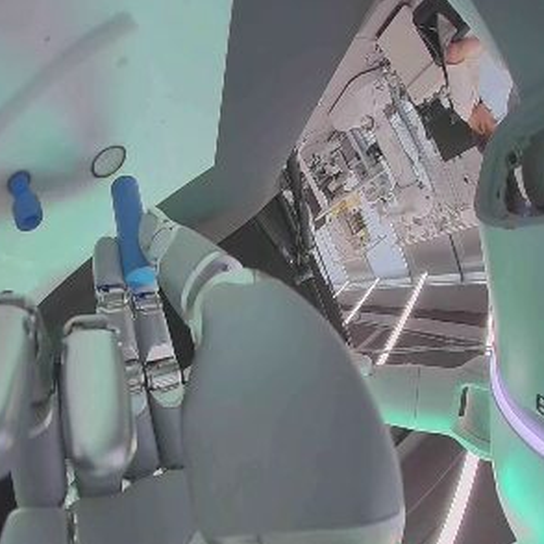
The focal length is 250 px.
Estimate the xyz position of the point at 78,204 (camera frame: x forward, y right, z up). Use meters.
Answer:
(0.129, -0.122, 0.041)

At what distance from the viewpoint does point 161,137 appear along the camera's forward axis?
0.494 feet

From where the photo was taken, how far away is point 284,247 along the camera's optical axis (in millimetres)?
735

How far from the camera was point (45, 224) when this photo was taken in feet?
0.37

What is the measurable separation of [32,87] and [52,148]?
0.109 ft

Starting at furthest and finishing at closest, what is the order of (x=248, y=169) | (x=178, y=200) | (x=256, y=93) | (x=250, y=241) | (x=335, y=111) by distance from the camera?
1. (x=335, y=111)
2. (x=250, y=241)
3. (x=248, y=169)
4. (x=178, y=200)
5. (x=256, y=93)

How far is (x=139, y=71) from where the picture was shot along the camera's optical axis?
0.313 feet

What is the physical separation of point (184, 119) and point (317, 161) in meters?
3.50

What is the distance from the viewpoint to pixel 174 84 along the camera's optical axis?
12.1 centimetres

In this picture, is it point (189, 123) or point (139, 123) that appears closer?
point (139, 123)

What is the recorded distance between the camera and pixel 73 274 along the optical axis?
20.1cm

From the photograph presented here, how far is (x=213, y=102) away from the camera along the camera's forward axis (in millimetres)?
164

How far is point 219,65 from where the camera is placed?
0.14m

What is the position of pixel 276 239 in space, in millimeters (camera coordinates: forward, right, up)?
(730, 14, 75)

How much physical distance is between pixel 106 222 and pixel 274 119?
0.19 m

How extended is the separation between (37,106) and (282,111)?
233 millimetres

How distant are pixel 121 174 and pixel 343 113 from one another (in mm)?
2734

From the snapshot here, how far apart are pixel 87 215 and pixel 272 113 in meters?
0.19

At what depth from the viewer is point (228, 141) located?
232 millimetres

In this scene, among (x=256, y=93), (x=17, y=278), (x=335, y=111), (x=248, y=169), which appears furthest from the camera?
(x=335, y=111)

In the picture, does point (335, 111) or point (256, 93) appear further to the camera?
point (335, 111)

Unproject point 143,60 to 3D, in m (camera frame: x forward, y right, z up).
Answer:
(0.092, -0.053, 0.082)

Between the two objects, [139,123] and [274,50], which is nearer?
[139,123]
